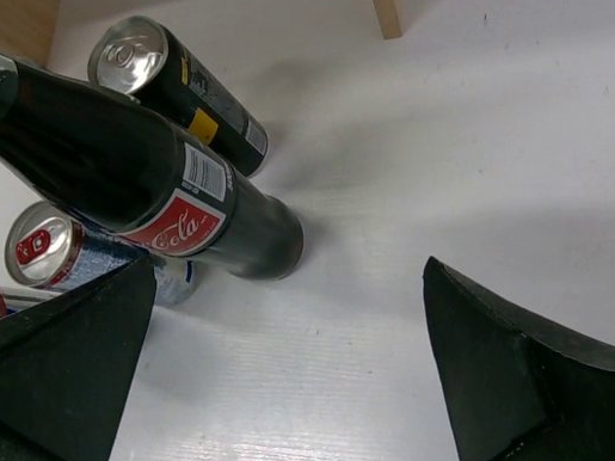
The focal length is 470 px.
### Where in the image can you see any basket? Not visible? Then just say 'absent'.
absent

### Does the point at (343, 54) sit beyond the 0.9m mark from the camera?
No.

